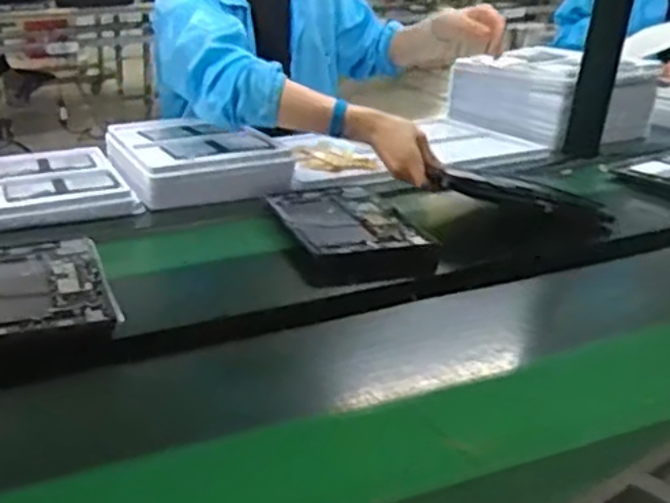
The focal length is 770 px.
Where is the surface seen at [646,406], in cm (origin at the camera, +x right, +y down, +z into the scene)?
(28.2, 14.7, 76.4)

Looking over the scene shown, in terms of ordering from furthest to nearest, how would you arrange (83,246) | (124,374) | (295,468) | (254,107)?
1. (254,107)
2. (83,246)
3. (124,374)
4. (295,468)

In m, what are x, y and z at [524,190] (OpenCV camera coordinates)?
(0.249, -0.078, 1.129)

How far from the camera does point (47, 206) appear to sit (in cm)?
109.5

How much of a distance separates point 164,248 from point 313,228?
0.691ft

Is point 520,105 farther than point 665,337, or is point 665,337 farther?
point 520,105

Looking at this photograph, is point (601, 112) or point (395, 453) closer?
point (395, 453)

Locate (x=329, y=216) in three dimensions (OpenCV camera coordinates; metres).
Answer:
(-0.012, -0.047, 1.100)

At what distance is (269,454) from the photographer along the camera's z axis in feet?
2.10

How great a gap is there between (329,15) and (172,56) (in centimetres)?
36.1

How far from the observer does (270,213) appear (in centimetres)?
111.5

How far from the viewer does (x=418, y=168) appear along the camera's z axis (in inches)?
45.45

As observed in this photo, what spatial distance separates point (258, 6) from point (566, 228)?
701mm

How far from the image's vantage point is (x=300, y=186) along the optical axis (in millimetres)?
1241

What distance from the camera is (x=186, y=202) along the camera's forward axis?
1150 millimetres

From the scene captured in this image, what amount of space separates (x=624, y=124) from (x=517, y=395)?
3.039 ft

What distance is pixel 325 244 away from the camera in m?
1.00

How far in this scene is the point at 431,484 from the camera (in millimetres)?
627

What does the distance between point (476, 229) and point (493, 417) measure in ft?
1.40

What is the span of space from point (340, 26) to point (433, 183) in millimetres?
578

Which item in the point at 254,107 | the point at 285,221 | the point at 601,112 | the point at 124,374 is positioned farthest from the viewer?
the point at 601,112

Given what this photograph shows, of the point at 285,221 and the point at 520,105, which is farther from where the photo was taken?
the point at 520,105

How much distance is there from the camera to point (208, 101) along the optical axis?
1216 millimetres
